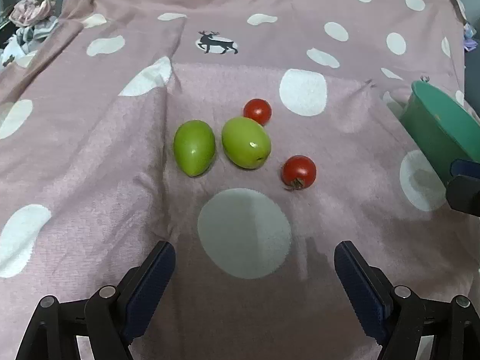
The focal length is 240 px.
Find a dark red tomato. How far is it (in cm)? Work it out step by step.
Location: (299, 172)
Edge pixels: (281, 172), (316, 172)
Apparent size = 316 - 281 = 35 px
Real size ≈ 2.8 cm
Distance = focal length * real size / apparent size = 240 * 2.8 / 35 = 19.2 cm
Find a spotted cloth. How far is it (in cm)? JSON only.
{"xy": [67, 181], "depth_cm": 14.6}
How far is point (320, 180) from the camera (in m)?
0.208
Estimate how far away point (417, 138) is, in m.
0.235
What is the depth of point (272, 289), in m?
0.141
